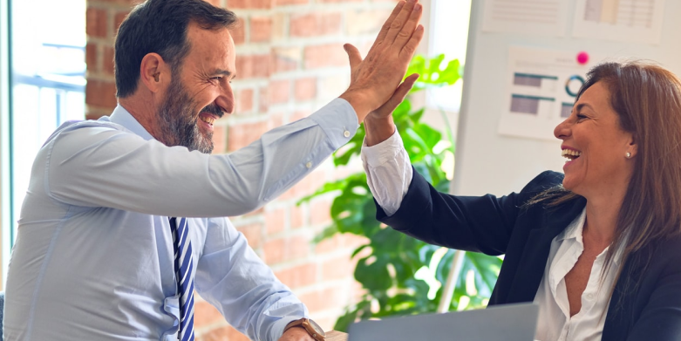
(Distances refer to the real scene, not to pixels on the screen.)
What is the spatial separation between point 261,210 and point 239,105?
1.24 feet

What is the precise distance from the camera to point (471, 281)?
3409mm

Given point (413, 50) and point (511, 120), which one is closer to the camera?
point (413, 50)

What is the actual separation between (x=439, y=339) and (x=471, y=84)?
1.59m

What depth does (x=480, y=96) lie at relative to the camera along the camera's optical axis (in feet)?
8.46

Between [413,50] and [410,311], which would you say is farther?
[410,311]

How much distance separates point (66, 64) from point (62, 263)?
171cm

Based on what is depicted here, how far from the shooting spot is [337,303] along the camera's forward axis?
135 inches

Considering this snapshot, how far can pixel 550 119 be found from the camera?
96.7 inches

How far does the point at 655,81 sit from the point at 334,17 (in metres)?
1.68

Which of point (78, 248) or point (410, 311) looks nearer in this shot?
point (78, 248)

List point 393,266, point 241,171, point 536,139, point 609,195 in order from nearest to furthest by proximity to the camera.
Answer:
point 241,171 < point 609,195 < point 536,139 < point 393,266

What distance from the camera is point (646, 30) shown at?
91.5 inches

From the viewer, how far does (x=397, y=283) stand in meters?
2.97

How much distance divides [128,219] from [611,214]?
37.8 inches

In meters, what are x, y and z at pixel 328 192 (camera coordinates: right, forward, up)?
(-0.05, 3.22, -0.08)

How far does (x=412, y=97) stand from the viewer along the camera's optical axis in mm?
3508

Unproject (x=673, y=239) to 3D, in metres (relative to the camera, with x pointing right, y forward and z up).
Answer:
(0.64, 1.63, -0.13)

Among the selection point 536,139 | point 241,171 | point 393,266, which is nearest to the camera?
point 241,171

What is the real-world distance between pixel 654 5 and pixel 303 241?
149cm

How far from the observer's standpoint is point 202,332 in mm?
2697

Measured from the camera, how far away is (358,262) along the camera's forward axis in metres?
2.94

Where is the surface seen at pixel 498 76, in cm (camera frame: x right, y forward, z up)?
(46, 254, 28)
